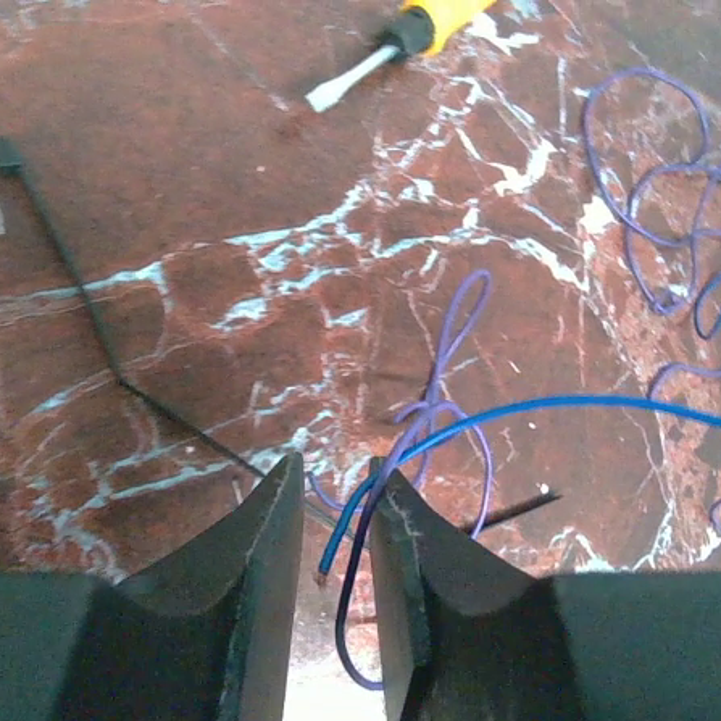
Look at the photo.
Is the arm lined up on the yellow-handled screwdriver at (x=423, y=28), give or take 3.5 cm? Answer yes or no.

No

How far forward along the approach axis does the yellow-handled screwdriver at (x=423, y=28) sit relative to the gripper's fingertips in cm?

About 14.5 cm

